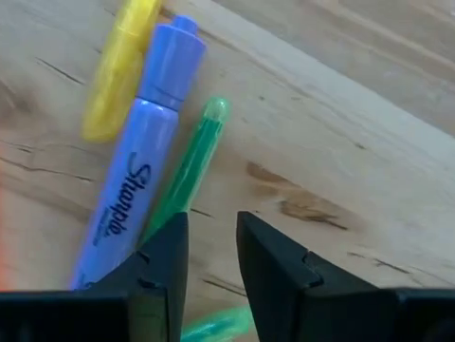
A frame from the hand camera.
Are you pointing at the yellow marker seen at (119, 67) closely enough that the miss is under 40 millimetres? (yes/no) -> no
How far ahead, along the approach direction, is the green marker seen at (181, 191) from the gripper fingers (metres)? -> 0.008 metres
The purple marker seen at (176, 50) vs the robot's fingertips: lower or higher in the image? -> higher
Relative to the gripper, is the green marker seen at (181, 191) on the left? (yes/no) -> yes
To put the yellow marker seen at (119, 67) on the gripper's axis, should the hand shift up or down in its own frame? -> up
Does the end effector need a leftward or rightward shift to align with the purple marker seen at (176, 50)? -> left
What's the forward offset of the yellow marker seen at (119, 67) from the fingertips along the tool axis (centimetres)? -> 1.5 centimetres
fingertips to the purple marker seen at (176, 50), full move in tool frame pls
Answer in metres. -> left by 0.013 metres / up by 0.057 metres / forward by 0.012 metres
